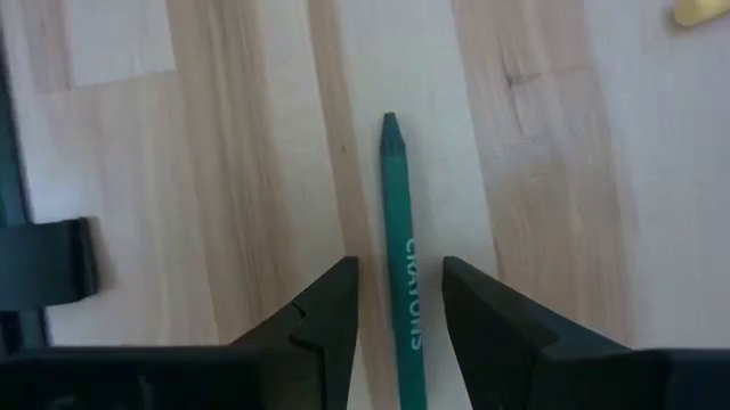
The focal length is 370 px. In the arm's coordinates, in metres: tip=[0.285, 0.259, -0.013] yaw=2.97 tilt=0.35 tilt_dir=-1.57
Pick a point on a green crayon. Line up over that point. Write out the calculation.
Green crayon: at (402, 262)
Going straight down, the gripper lands at: (403, 270)
Error right in the image ≈ -0.001 m
Error up in the image ≈ 0.003 m
Image right, in the arm's axes = (cos(yaw), sin(yaw)) = (cos(2.97), sin(2.97)) = (-0.985, 0.171)
Image up, in the arm's axes = (-sin(yaw), cos(yaw)) = (-0.171, -0.985)
Move = error right * image right + error up * image up = -0.001 * (-0.985, 0.171) + 0.003 * (-0.171, -0.985) = (0.000, -0.003) m
Target = tip + move = (0.285, 0.259) + (0.000, -0.003) = (0.285, 0.256) m
Distance to move = sqrt(0.000^2 + (-0.003)^2) = 0.003 m
Lined up to begin with (within 0.02 m)? 0.003 < 0.02, so yes
